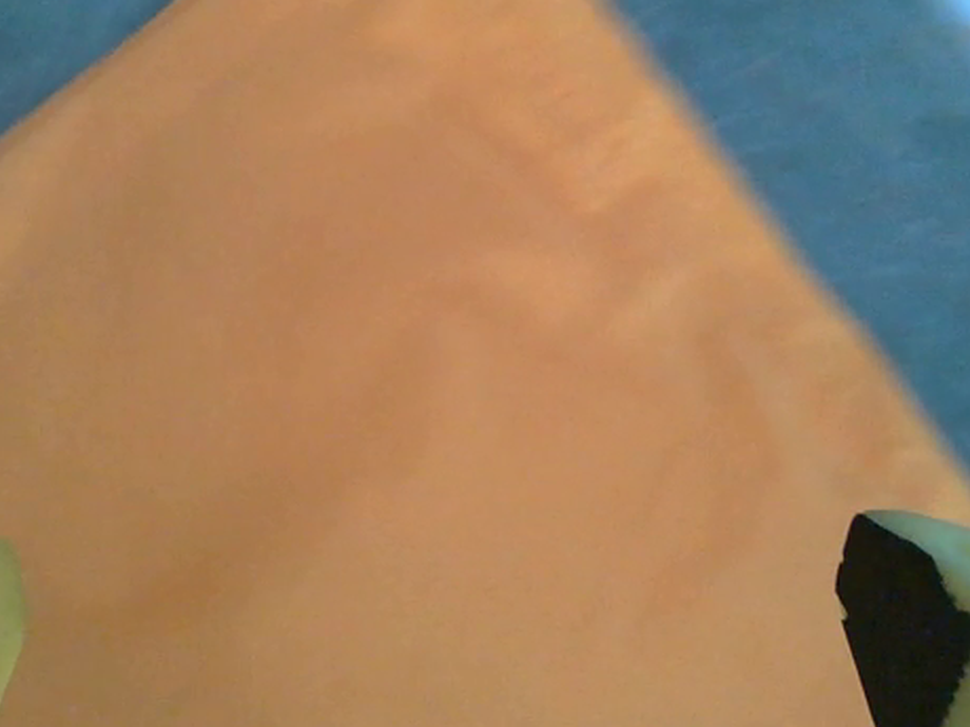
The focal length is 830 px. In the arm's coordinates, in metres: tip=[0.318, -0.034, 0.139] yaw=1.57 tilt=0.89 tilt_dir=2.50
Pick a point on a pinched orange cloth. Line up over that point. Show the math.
Pinched orange cloth: at (395, 397)
Spot straight below the gripper: (116, 499)
Offset right in the picture ≈ 0.071 m
Offset up in the picture ≈ 0.024 m
Picture right, in the arm's axes = (cos(yaw), sin(yaw)) = (cos(1.57), sin(1.57)) = (0.001, 1.000)
Picture up, in the arm's axes = (-sin(yaw), cos(yaw)) = (-1.000, 0.001)
Move = offset right * picture right + offset up * picture up = 0.071 * (0.001, 1.000) + 0.024 * (-1.000, 0.001) = (-0.024, 0.071) m
New position = tip + move = (0.318, -0.034) + (-0.024, 0.071) = (0.294, 0.037) m
Length of the move = sqrt((-0.024)^2 + 0.071^2) = 0.075 m
Lined up before moving (within 0.02 m)? 0.075 >= 0.02, so no
